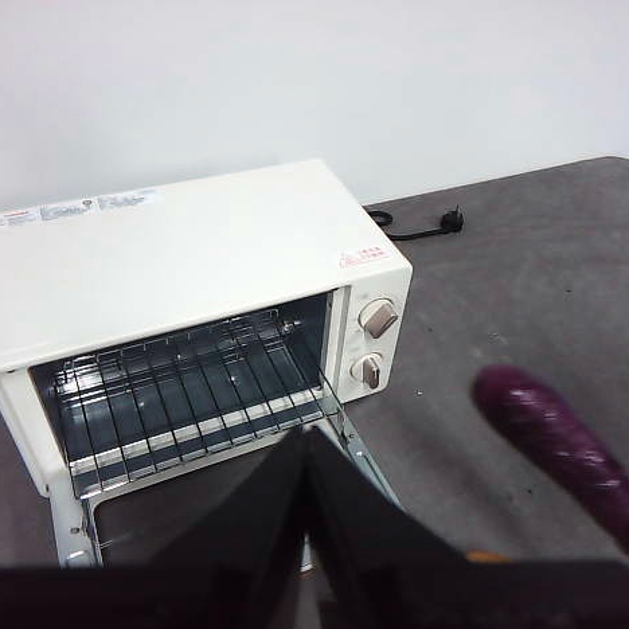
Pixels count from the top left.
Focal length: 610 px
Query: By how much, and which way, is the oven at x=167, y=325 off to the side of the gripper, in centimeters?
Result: left by 10.9 cm
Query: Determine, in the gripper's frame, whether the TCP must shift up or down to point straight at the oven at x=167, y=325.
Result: down
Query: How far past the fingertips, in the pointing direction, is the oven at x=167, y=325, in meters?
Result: about 0.344 m
